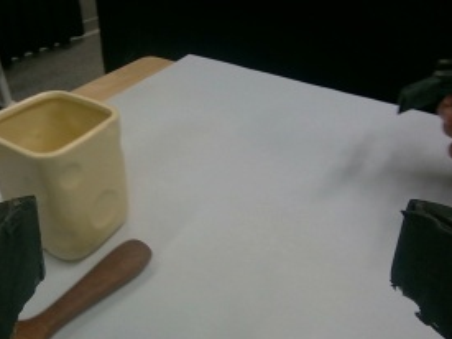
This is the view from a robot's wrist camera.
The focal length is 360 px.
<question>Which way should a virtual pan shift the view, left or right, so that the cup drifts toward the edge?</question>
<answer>Right</answer>
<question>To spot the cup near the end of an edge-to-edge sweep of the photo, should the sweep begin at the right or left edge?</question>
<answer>Right</answer>
